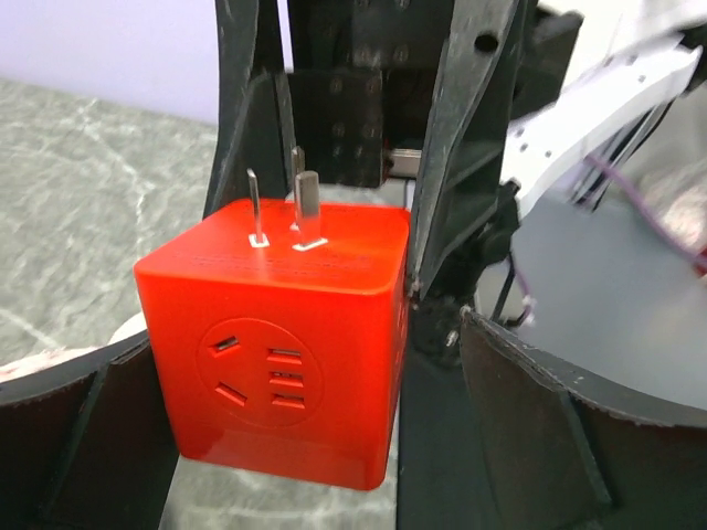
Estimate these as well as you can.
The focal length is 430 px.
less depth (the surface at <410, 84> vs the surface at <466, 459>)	the surface at <410, 84>
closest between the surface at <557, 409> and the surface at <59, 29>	the surface at <557, 409>
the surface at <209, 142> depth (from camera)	0.622 m
